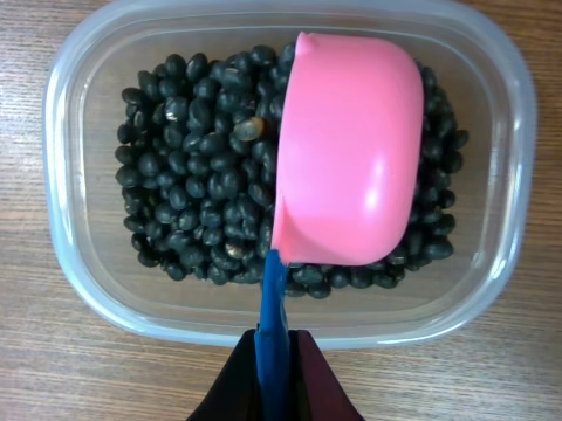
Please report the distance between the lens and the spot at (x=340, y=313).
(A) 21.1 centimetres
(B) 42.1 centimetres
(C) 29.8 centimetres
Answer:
(A)
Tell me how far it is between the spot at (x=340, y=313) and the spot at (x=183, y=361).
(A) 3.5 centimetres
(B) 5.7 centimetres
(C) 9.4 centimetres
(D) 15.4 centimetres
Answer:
(C)
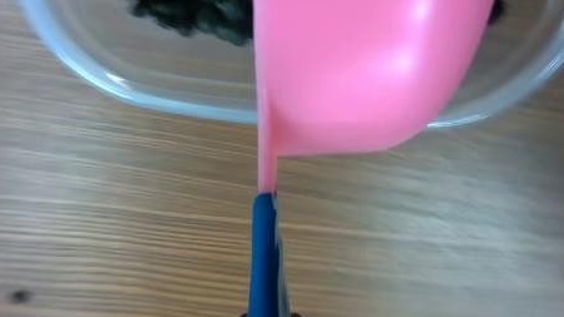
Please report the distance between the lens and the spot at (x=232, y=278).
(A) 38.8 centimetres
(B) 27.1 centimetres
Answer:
(B)
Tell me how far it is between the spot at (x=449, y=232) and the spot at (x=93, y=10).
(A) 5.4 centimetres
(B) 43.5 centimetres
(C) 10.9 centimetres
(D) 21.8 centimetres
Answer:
(D)
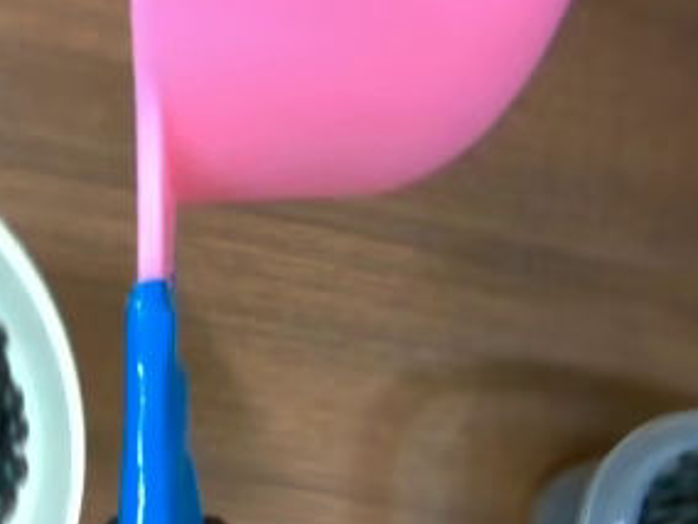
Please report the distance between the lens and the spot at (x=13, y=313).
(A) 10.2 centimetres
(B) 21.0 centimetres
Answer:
(B)
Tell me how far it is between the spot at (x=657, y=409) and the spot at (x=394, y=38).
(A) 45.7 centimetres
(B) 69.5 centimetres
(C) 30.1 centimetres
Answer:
(C)
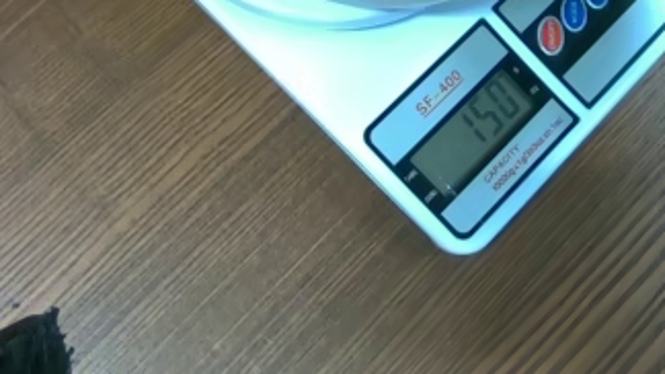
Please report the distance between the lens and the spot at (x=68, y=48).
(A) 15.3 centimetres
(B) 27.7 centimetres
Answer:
(B)
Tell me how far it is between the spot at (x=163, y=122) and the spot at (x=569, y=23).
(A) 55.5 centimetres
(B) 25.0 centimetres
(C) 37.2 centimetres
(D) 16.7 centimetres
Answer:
(D)
